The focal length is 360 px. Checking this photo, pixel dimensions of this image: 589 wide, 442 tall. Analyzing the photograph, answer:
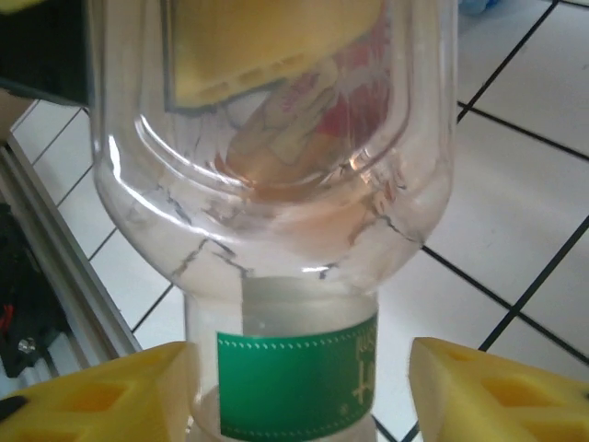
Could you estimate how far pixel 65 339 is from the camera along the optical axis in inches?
12.98

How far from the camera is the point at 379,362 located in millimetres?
221

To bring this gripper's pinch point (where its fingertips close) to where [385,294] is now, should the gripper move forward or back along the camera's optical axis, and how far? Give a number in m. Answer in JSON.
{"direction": "forward", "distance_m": 0.140}

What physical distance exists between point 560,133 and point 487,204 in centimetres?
6.3

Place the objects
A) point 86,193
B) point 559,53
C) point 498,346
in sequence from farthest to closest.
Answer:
point 86,193, point 559,53, point 498,346

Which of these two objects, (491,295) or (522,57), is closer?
(491,295)

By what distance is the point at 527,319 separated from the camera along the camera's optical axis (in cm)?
19.8

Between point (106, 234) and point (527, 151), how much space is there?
1.187ft

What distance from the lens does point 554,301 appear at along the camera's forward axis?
7.73 inches

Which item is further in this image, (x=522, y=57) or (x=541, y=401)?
(x=522, y=57)

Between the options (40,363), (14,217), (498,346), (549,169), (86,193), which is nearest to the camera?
(498,346)

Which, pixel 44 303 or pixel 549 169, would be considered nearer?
pixel 549 169

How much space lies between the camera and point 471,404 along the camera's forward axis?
0.202 feet

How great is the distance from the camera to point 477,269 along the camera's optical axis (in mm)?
217

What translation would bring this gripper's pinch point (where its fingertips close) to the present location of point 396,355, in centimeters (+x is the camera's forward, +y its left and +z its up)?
(12.5, -5.9, -4.4)

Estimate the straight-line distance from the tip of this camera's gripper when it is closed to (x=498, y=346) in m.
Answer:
0.157

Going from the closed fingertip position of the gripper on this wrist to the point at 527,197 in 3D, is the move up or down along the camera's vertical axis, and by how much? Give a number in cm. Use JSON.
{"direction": "up", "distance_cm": 5.1}

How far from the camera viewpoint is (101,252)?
35.0cm

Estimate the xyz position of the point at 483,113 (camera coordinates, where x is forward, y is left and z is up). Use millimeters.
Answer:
(248, -130, 77)

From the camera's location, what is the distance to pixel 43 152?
456mm

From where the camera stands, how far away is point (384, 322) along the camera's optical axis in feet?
0.745

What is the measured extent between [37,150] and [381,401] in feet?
1.639

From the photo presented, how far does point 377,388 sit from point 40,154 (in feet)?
1.586

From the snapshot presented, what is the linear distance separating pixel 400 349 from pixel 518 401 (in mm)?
156

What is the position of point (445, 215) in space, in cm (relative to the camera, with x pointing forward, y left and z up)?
(23.5, -9.8, 0.6)

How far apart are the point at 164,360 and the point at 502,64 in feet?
0.944

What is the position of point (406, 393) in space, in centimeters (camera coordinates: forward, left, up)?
(20.9, -6.5, -9.7)
